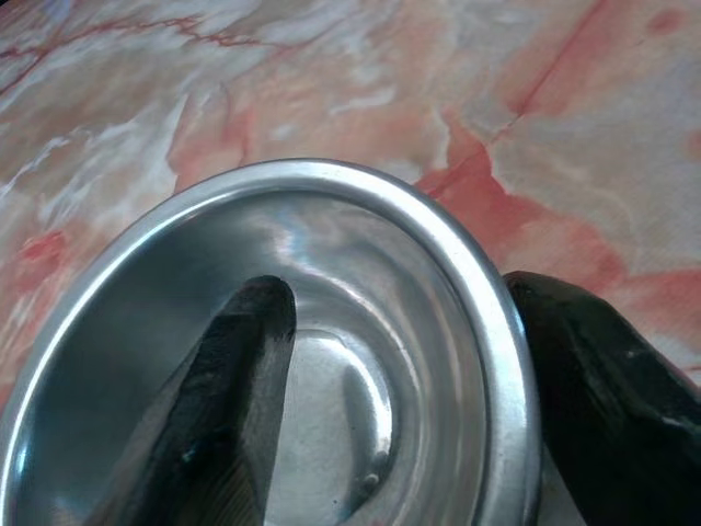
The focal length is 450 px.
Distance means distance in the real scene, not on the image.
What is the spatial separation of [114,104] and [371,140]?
0.680 feet

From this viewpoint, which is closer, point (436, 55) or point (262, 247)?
point (262, 247)

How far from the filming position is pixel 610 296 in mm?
114

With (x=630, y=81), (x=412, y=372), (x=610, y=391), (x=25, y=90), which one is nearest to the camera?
(x=610, y=391)

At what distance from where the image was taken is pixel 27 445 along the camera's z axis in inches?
4.25

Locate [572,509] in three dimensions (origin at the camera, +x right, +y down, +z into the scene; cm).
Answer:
(4.4, 4.9, 8.7)

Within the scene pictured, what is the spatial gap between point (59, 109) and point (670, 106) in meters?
0.373

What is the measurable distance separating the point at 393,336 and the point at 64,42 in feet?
1.489

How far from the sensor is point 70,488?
11.3cm

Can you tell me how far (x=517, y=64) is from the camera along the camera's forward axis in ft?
0.563

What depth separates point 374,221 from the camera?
10.6 cm

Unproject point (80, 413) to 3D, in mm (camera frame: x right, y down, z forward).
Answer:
(-72, 41, 119)

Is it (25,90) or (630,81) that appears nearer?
(630,81)

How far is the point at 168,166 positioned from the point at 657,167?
0.686ft

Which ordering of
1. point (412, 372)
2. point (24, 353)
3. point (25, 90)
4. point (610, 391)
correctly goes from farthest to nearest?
point (25, 90) → point (24, 353) → point (412, 372) → point (610, 391)

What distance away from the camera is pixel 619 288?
11.4 centimetres

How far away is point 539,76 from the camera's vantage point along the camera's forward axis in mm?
164

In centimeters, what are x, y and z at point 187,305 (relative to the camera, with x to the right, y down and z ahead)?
(-5.0, 1.4, 13.8)

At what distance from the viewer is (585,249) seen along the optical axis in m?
0.123

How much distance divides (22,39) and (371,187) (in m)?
0.550

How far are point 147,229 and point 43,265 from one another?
13.9 centimetres

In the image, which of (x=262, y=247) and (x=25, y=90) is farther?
(x=25, y=90)

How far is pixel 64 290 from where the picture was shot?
0.205 m
